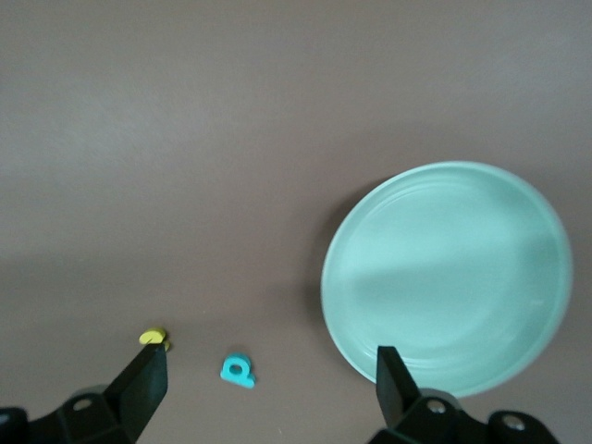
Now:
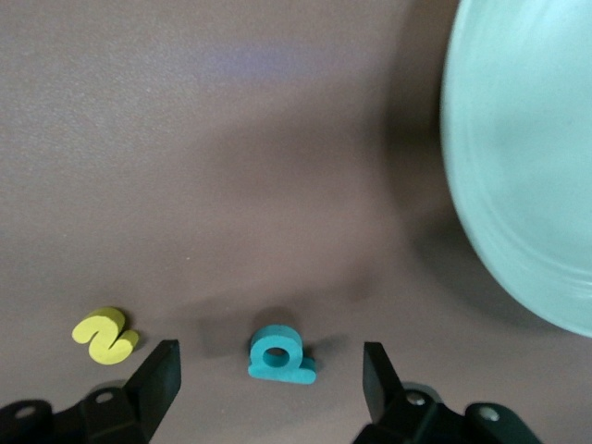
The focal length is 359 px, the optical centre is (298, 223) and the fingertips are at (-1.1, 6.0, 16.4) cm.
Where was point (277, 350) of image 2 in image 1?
[237, 366]
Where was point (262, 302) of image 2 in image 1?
[234, 340]
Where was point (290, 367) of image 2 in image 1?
[242, 377]
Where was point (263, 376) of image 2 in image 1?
[227, 378]
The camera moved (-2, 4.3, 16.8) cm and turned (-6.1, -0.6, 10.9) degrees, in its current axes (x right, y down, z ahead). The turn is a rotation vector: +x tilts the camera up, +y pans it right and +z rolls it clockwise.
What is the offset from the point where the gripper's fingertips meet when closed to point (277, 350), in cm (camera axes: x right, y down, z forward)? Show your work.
In image 1: (237, 366)
Lens distortion: small
Without the rotation = (237, 366) rotated by (6.1, 0.6, -10.9) degrees = (267, 332)
Disparity in y = 332 - 350 = -18 px
Pixels from centre = 332 - 223 = 109 px
Depth = (focal length * move down - pixels from centre * move ahead) / disparity = (359 * 4.3 - 109 * 16.8) / (-18) = (1543.7 - 1831.2) / (-18) = -287.5 / (-18) = 16.0 cm
Right of the camera = (x - centre x) * depth / focal length = (277 - 298) * 16.0 / 359 = -0.9 cm
Down from the camera = (y - centre y) * depth / focal length = (350 - 223) * 16.0 / 359 = 5.7 cm
From the fingertips = (right, down, depth) - fingertips = (-0.9, 5.7, 16.0) - (-1.1, 6.0, 16.4) = (0.2, -0.3, -0.4) cm
Would the fingertips close on that exact spot? yes
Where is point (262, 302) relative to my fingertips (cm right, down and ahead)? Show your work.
In image 1: (234, 340)
Lens distortion: small
Without the rotation = (234, 340) rotated by (6.1, 0.6, -10.9) degrees = (259, 308)
Disparity in y = 308 - 302 = 6 px, too small to triangulate
Estimated depth: about 15.9 cm
Right of the camera = (x - centre x) * depth / focal length = (262 - 298) * 15.9 / 359 = -1.6 cm
Down from the camera = (y - centre y) * depth / focal length = (302 - 223) * 15.9 / 359 = 3.5 cm
From the fingertips = (right, down, depth) - fingertips = (-1.6, 3.5, 15.9) - (-1.1, 6.0, 16.4) = (-0.5, -2.5, -0.5) cm
Would the fingertips close on that exact spot? no
